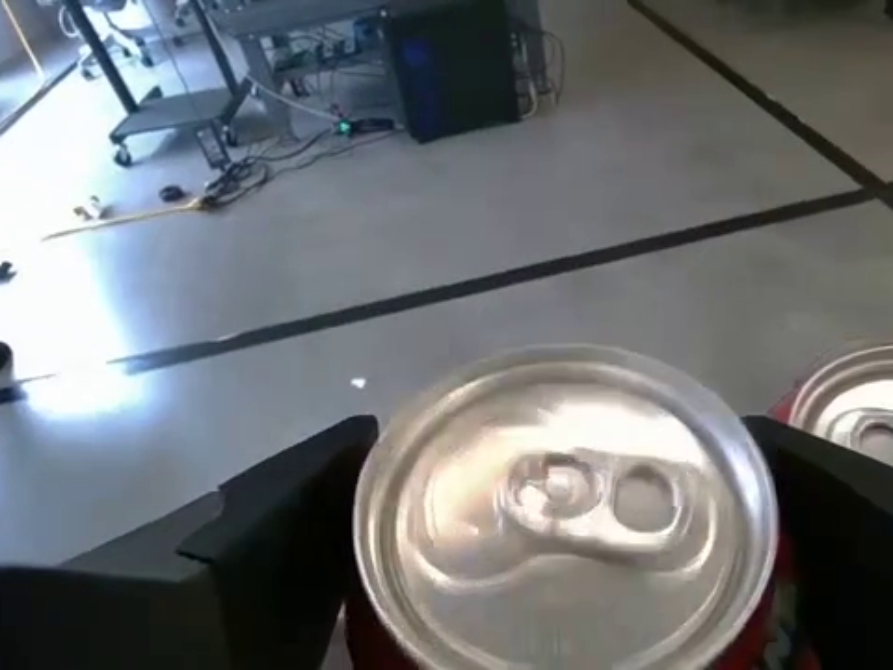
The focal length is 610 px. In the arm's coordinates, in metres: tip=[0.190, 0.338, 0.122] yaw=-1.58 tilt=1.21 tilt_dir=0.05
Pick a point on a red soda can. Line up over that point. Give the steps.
Red soda can: pixel (562, 503)
Going straight down, the gripper lands at: (568, 445)
Offset right in the picture ~ -0.001 m
Offset up in the picture ~ -0.024 m
Picture right, in the arm's axes = (cos(yaw), sin(yaw)) = (cos(-1.58), sin(-1.58)) = (-0.009, -1.000)
Picture up, in the arm's axes = (-sin(yaw), cos(yaw)) = (1.000, -0.009)
Move = offset right * picture right + offset up * picture up = -0.001 * (-0.009, -1.000) + (-0.024) * (1.000, -0.009) = (-0.024, 0.001) m
Target = tip + move = (0.190, 0.338) + (-0.024, 0.001) = (0.166, 0.339) m
Distance to move = sqrt((-0.024)**2 + 0.001**2) = 0.024 m
Already lined up (within 0.02 m)? 0.024 >= 0.02, so no
